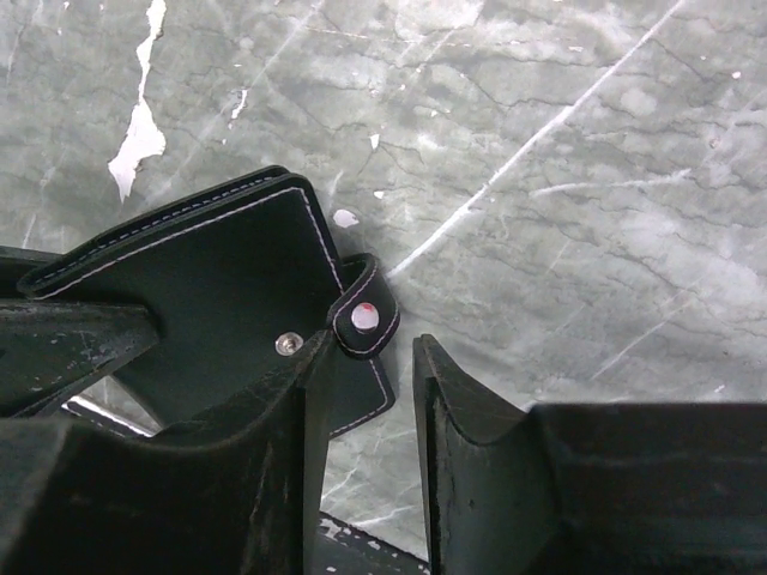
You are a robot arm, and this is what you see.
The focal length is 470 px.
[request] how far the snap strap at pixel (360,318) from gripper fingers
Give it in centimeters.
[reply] 0.9 cm.
